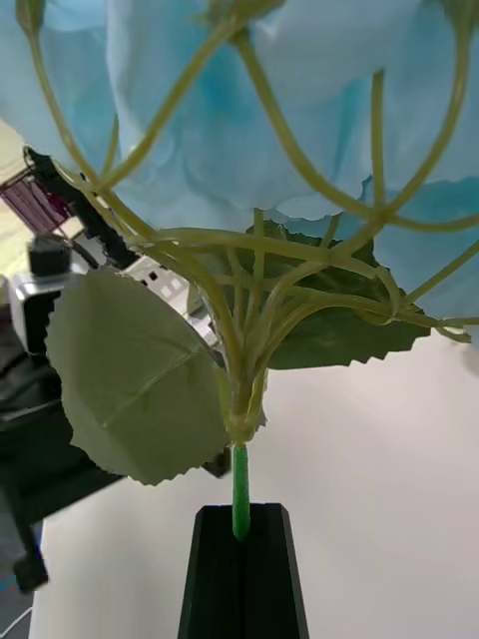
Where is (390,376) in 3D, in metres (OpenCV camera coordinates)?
(0.159, 0.057, 0.399)

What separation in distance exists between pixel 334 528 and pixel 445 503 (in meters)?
0.089

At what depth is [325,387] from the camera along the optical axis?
1.430 feet

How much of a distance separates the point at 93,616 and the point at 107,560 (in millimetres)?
51

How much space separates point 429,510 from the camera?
29.4 cm

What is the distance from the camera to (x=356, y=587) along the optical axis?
284 millimetres

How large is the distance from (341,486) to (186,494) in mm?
180

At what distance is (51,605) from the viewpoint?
426 mm

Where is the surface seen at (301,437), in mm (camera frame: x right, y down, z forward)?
(70, 121, 404)

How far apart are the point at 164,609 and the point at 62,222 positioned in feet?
5.916

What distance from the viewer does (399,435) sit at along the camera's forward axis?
1.146 feet

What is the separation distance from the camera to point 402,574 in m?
0.275

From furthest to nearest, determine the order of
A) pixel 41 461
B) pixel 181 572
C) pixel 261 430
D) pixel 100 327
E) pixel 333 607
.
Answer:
1. pixel 261 430
2. pixel 181 572
3. pixel 333 607
4. pixel 41 461
5. pixel 100 327

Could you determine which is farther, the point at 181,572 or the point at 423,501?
the point at 181,572

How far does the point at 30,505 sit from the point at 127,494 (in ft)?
0.987

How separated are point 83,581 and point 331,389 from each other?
1.129 ft

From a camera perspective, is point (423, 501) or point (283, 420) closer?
point (423, 501)

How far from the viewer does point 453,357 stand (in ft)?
1.230

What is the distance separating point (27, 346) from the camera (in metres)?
0.211

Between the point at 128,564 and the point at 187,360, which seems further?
the point at 128,564

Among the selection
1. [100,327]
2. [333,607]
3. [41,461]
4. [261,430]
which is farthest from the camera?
[261,430]

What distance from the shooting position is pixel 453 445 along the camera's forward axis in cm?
31.8

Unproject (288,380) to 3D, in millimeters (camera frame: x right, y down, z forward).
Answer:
(66, 73, 475)
